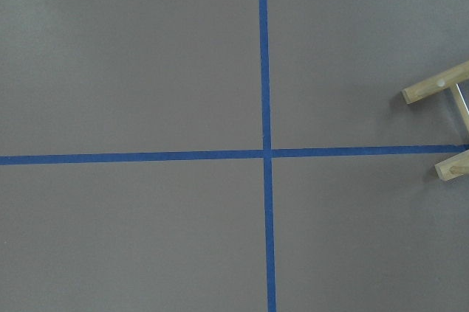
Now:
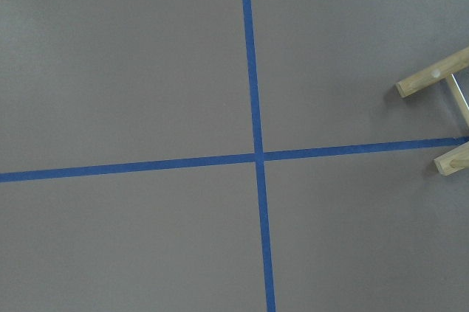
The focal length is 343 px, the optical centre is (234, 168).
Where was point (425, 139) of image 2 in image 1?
[428, 144]
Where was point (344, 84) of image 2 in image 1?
[352, 88]
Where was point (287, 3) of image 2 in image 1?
[302, 7]
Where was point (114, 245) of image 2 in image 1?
[124, 230]
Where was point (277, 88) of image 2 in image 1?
[288, 88]
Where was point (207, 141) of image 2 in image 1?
[218, 135]
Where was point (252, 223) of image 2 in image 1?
[257, 216]
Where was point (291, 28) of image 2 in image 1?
[304, 31]
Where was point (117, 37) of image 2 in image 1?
[137, 31]
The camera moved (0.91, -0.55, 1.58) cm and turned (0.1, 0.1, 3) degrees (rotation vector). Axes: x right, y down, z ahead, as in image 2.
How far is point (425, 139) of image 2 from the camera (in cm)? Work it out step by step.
Same point in image 1: (428, 144)
Lens distortion: small
Corrected for the turn = (428, 144) rotated by (-0.1, -0.1, -3) degrees = (426, 135)
Disparity in y = 135 - 139 = -4 px, too small to triangulate
Depth by eye ≈ 40.0 cm
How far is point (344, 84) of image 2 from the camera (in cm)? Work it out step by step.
Same point in image 1: (352, 88)
Lens distortion: small
Corrected for the turn = (352, 88) rotated by (-0.1, -0.1, -3) degrees = (347, 83)
Disparity in x = 347 - 344 = 3 px, too small to triangulate
Depth by eye ≈ 39.7 cm
